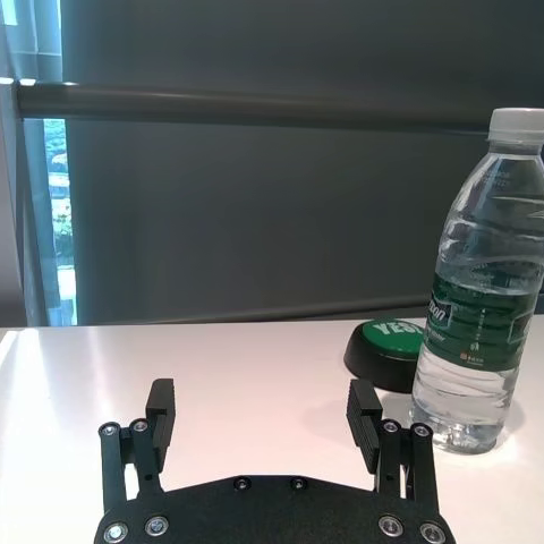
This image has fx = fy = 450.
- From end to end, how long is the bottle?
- Around 21.7 centimeters long.
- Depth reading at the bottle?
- Roughly 25.5 centimeters from the viewpoint.
